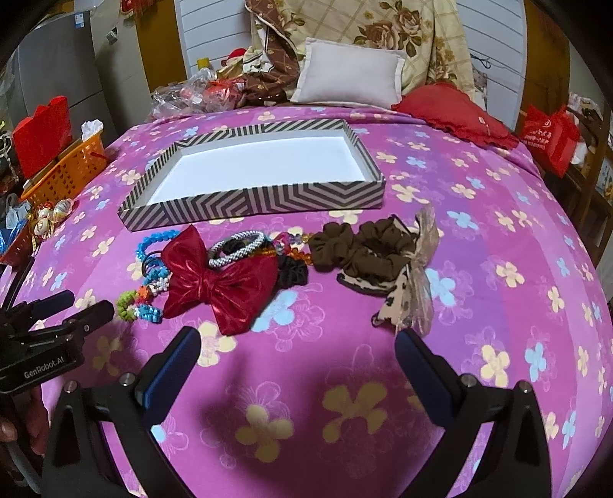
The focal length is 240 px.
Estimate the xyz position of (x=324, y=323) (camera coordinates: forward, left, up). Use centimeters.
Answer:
(16.9, -2.1, -4.6)

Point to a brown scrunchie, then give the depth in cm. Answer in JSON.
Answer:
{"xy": [364, 251], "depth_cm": 18.0}

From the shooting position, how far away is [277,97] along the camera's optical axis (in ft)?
2.44

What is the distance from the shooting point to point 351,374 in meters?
0.14

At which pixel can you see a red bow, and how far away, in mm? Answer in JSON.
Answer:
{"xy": [220, 277], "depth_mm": 180}

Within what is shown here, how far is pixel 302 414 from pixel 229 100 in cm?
98.5

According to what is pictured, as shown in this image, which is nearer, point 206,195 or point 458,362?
point 458,362

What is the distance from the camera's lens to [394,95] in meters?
0.63

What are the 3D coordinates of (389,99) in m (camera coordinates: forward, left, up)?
(0.630, -0.331, 0.573)

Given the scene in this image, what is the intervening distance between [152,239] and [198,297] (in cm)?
12.1

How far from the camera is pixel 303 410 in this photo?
130 millimetres

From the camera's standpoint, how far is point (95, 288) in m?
0.20

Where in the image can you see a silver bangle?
[236, 249]

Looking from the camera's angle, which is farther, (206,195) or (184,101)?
(184,101)

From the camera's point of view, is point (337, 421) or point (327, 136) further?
point (327, 136)

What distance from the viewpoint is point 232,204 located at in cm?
23.8

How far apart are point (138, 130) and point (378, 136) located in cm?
84.1

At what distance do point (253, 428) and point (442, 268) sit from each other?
0.21m

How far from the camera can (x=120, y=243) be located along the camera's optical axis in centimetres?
25.2

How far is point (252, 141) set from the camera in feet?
1.27
